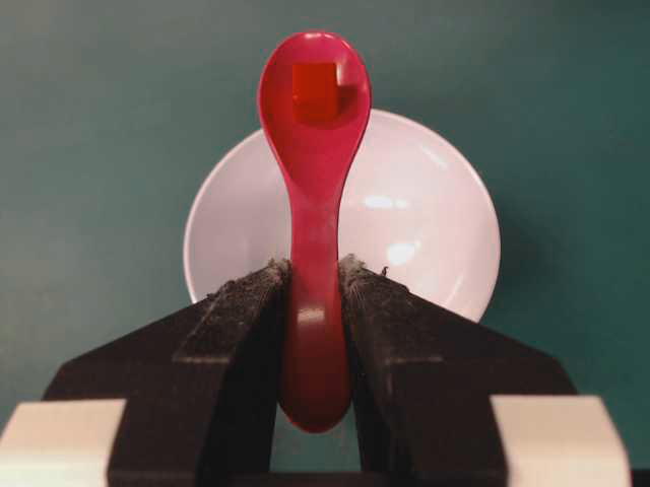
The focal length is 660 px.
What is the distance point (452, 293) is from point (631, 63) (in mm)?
223

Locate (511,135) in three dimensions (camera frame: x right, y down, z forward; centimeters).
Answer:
(12.0, -7.4, 41.6)

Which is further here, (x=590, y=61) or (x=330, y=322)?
(x=590, y=61)

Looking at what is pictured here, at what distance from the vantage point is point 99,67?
0.461 meters

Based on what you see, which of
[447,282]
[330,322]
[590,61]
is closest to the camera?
[330,322]

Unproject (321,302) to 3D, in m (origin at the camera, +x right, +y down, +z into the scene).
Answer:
(0.000, 0.012, 0.158)

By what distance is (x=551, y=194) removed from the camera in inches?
15.64

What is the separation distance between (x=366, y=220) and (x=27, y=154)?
22.9 centimetres

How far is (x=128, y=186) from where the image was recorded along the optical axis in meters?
0.419

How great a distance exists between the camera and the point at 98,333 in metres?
0.378

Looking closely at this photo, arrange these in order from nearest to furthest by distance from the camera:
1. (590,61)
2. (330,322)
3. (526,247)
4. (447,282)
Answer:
(330,322)
(447,282)
(526,247)
(590,61)

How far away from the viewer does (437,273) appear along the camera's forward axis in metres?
0.355

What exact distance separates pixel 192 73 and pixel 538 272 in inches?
10.35

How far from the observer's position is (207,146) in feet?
1.402

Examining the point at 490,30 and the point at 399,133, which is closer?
the point at 399,133

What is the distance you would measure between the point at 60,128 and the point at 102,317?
5.59 inches

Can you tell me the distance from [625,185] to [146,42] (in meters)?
0.333

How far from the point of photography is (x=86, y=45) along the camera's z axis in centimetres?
47.0

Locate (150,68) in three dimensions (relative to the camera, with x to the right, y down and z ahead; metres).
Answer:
(-0.118, -0.127, 0.457)

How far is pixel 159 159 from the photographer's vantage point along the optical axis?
425mm

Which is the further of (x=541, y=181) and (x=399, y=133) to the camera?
(x=541, y=181)

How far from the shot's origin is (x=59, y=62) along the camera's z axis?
0.465 meters

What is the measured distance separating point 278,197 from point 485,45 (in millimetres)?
189
